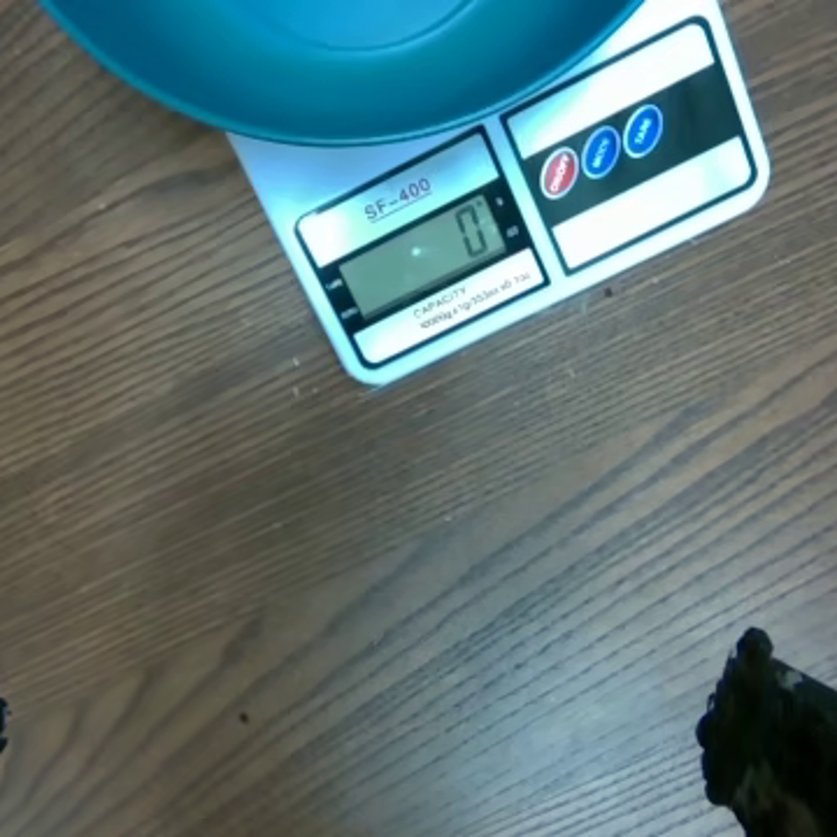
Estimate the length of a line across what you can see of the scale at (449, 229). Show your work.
Real size ≈ 15.3 cm
Edge pixels: (293, 264), (751, 116)
Size in pixels = √((751 - 293)² + (264 - 116)²) = 481 px
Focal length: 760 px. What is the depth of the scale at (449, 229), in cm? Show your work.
Depth = focal length × real size / size in pixels = 760 × 15.3 / 481 = 24.2 cm
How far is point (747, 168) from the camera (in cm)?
24.1
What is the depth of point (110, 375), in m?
0.28
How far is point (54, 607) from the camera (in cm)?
29.4
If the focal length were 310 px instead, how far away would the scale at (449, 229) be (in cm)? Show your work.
Depth = focal length × real size / size in pixels = 310 × 15.3 / 481 = 9.9 cm
